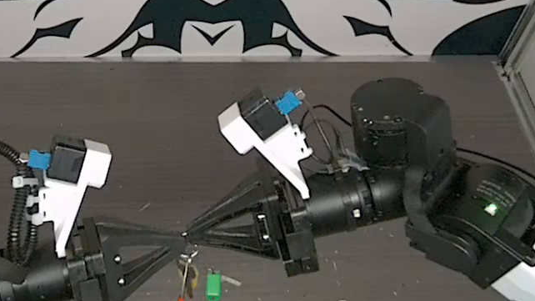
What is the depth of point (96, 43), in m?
1.24
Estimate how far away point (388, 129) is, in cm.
46.8
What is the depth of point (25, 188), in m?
0.49
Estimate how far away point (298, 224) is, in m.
0.49
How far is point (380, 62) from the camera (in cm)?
125.4
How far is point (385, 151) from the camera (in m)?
0.48
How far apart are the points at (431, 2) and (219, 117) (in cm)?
83.0
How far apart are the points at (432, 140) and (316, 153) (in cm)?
9.3
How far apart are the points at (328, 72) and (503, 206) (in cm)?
80.9
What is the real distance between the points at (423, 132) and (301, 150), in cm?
10.3
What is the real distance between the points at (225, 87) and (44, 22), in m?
0.37
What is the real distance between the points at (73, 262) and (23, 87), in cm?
81.9
